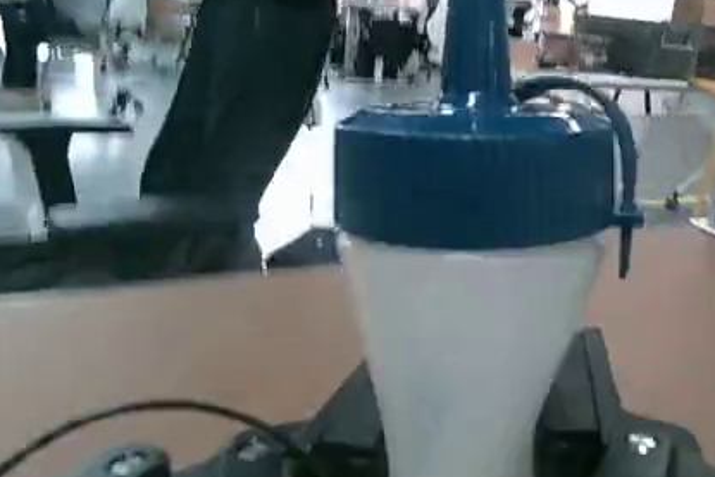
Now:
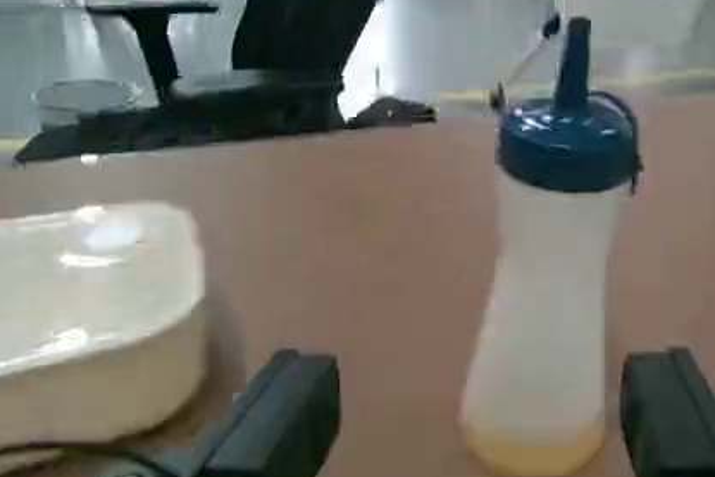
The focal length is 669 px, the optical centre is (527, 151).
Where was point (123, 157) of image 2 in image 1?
out of view
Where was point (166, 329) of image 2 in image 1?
out of view
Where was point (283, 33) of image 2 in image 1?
[199, 157]
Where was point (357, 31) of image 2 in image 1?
[280, 156]
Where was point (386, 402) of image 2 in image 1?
out of view
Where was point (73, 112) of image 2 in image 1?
out of view
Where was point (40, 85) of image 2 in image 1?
out of view
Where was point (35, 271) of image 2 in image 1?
out of view
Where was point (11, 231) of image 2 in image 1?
out of view
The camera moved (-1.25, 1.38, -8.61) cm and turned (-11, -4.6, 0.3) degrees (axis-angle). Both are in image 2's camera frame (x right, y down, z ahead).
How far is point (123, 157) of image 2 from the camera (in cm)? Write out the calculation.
Match in image 1: out of view, so can't triangulate
Depth by eye: about 54.1 cm
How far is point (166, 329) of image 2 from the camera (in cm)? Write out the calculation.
Match in image 1: out of view, so can't triangulate
Depth by eye: about 27.6 cm
